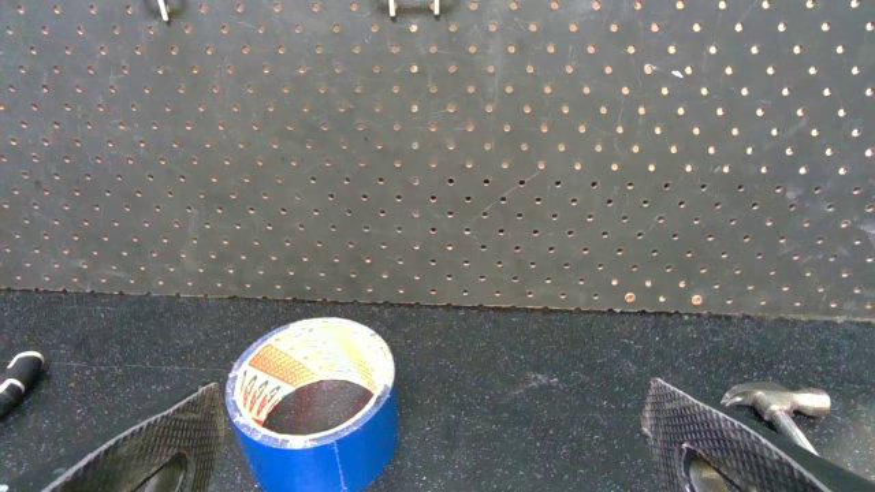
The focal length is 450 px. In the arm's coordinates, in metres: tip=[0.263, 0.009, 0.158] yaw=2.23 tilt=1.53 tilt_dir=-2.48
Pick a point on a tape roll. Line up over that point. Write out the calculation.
Tape roll: at (317, 403)
Where the gripper would land: below the image
Gap right in the image ≈ -0.078 m
Gap up in the image ≈ 0.124 m
Image right, in the arm's axes = (cos(yaw), sin(yaw)) = (cos(2.23), sin(2.23)) = (-0.612, 0.790)
Image up, in the arm's axes = (-sin(yaw), cos(yaw)) = (-0.790, -0.612)
Move = gap right × image right + gap up × image up = -0.078 × (-0.612, 0.790) + 0.124 × (-0.790, -0.612) = (-0.050, -0.138) m
New position = tip + move = (0.263, 0.009) + (-0.050, -0.138) = (0.213, -0.129) m
Distance to move = √((-0.050)² + (-0.138)²) = 0.147 m
Lined up already (within 0.02 m)? 0.147 ≥ 0.02, so no
